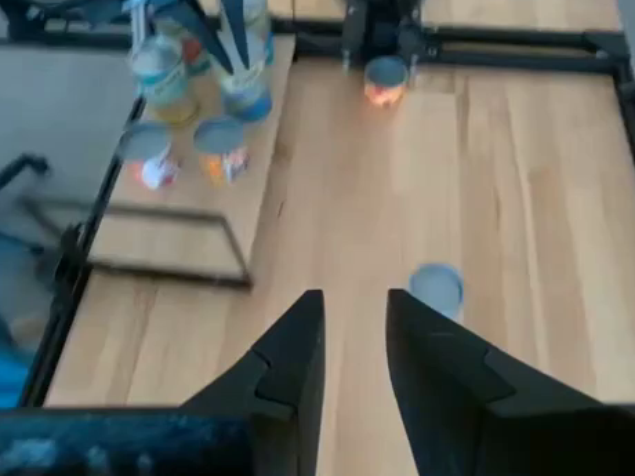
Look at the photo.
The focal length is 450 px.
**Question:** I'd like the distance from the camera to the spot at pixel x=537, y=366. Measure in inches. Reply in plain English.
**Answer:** It's about 20.1 inches away.

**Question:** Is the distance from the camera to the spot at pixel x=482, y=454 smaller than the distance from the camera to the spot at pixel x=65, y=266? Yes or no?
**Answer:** Yes.

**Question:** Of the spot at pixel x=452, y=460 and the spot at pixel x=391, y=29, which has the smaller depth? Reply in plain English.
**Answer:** The spot at pixel x=452, y=460, I think.

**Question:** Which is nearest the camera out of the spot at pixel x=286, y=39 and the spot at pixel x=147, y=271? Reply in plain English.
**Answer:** The spot at pixel x=147, y=271 is nearer.

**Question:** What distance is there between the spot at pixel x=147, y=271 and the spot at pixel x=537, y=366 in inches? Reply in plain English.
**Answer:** Just about 18.7 inches.

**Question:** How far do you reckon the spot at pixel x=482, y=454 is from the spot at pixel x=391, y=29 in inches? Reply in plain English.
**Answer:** roughly 28.6 inches

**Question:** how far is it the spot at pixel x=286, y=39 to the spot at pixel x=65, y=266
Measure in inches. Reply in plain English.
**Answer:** About 18.5 inches apart.

